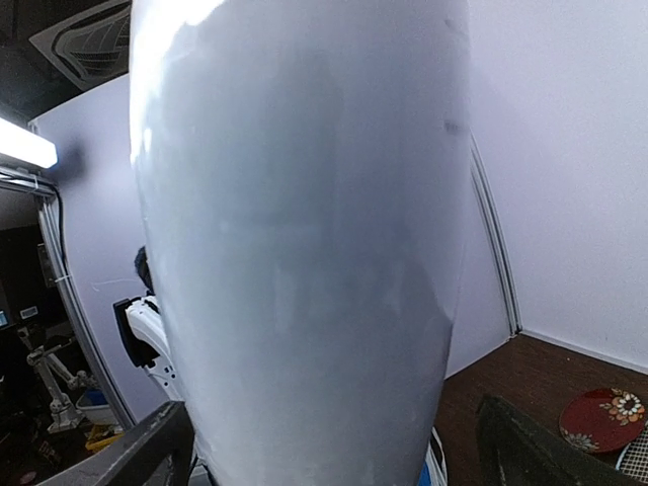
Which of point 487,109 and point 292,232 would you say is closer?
point 292,232

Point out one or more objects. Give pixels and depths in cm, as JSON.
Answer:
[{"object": "small red round dish", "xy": [604, 418], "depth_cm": 38.9}]

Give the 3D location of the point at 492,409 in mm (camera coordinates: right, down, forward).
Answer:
(49, 50, 86)

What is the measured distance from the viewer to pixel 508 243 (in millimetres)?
810

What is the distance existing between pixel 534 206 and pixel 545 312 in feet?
0.90

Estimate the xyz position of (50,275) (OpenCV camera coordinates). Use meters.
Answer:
(-0.704, 0.088, 0.666)

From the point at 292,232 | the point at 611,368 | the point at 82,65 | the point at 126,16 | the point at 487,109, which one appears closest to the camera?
the point at 292,232

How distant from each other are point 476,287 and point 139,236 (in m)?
0.82

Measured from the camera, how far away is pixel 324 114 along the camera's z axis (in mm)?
51

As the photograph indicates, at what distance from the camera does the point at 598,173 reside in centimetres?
48.8

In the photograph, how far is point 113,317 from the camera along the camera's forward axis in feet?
2.11

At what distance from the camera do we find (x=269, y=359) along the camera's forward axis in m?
0.06

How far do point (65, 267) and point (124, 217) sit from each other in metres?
0.19

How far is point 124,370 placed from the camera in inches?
25.49

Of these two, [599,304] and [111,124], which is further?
[111,124]

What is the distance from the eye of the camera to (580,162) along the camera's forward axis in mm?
522

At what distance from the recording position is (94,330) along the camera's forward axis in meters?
0.63

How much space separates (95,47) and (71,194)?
183.1 cm
